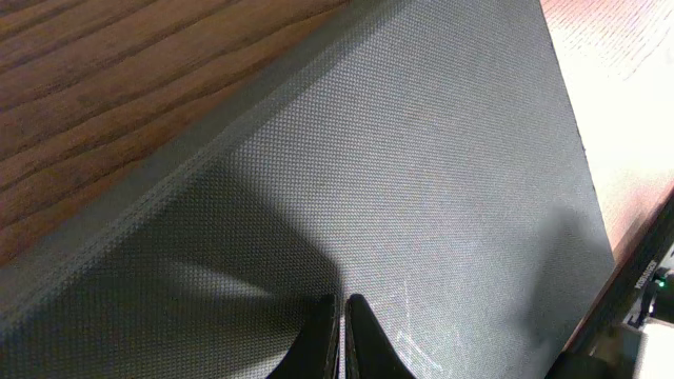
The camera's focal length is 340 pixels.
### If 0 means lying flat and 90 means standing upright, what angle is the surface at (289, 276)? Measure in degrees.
approximately 5 deg

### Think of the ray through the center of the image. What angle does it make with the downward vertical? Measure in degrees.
approximately 32 deg

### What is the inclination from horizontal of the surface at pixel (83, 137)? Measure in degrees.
approximately 0 deg

